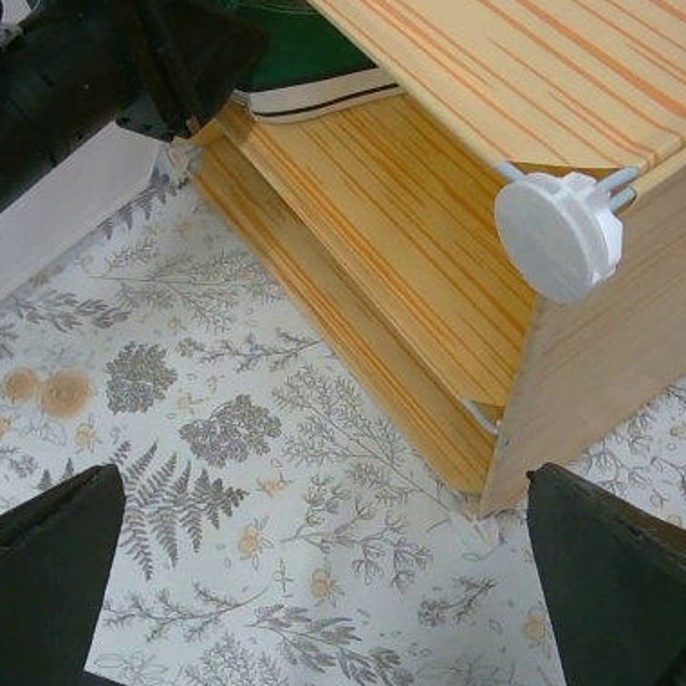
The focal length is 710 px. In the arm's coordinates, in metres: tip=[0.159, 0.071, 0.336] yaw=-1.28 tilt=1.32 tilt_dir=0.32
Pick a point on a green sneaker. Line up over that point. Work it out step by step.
Green sneaker: at (313, 74)
Spot straight below the gripper: (383, 651)
Offset right in the picture ≈ -0.023 m
Offset up in the picture ≈ 0.301 m
Picture right, in the arm's axes = (cos(yaw), sin(yaw)) = (cos(-1.28), sin(-1.28)) = (0.287, -0.958)
Picture up, in the arm's axes = (-sin(yaw), cos(yaw)) = (0.958, 0.287)
Move = offset right · picture right + offset up · picture up = -0.023 · (0.287, -0.958) + 0.301 · (0.958, 0.287) = (0.282, 0.108) m
Target = tip + move = (0.159, 0.071) + (0.282, 0.108) = (0.441, 0.179) m
Length of the move = √(0.282² + 0.108²) = 0.302 m
Lined up before moving (within 0.02 m)? 0.302 ≥ 0.02, so no
